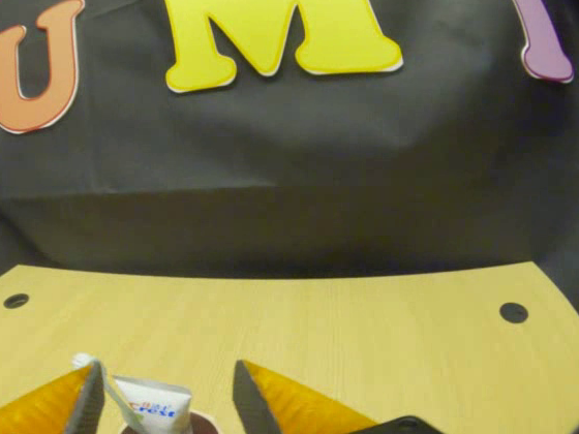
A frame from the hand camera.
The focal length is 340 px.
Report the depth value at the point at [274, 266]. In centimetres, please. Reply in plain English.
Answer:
In camera coordinates, the point at [274, 266] has a depth of 58.6 centimetres.
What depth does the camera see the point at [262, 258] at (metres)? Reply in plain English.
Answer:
From the viewpoint of this photo, the point at [262, 258] is 0.580 metres away.
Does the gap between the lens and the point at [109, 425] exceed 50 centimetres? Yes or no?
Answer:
no
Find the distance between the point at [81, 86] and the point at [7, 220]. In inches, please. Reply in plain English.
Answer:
Taking depth into account, the point at [81, 86] and the point at [7, 220] are 16.3 inches apart.
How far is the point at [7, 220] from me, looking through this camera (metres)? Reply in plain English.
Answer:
The camera sees the point at [7, 220] at a depth of 0.554 metres.
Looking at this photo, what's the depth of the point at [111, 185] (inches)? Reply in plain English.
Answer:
In camera coordinates, the point at [111, 185] has a depth of 20.6 inches.
